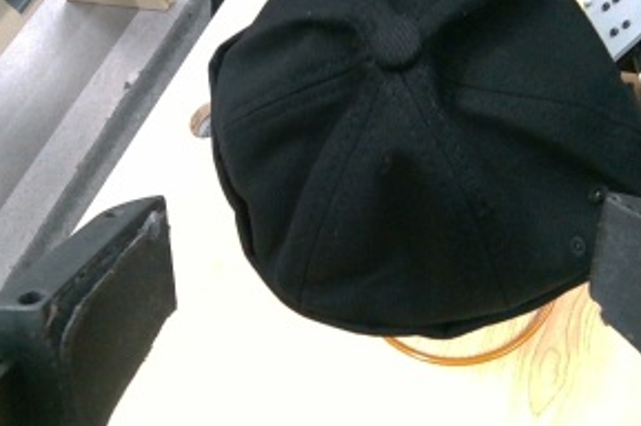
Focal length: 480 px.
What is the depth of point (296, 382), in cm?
37.0
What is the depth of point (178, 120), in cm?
54.4
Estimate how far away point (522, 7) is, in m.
0.178
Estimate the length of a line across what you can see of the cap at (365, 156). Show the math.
True span ~ 16.5 cm
Edges: (230, 205), (615, 68)
Apparent span = sqrt((615 - 230)**2 + (205 - 68)**2) = 409 px
